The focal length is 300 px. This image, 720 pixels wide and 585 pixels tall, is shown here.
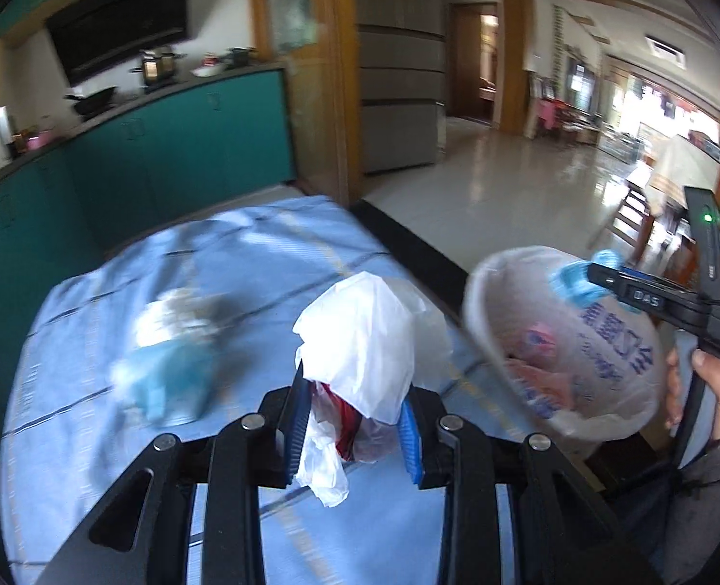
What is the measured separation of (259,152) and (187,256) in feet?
4.652

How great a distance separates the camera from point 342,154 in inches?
45.66

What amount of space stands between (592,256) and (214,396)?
1.682 meters

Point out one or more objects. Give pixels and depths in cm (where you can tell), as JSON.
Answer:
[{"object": "grey refrigerator", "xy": [401, 79], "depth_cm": 145.3}, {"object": "crumpled white plastic bag", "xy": [367, 340], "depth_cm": 10.4}, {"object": "blue tablecloth", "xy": [73, 465]}]

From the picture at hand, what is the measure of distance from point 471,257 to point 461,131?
9.033 feet

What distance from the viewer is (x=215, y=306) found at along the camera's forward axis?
0.273 m

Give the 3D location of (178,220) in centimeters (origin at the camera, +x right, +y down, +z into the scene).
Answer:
(-103.6, -41.6, 143.9)

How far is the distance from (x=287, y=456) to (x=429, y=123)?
2.126m

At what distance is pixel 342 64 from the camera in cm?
91.4

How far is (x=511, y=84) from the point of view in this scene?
2.845 m

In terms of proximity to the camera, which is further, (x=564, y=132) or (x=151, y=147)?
(x=564, y=132)

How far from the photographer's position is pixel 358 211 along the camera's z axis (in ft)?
4.718

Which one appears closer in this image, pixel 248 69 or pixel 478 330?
pixel 478 330

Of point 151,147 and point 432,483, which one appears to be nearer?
point 432,483

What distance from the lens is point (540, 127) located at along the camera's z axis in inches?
118.20

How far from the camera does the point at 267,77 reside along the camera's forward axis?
123.6 centimetres

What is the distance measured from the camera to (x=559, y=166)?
237.5 cm

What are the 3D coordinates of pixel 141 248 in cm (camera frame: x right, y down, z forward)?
(-32.8, -6.6, 35.6)
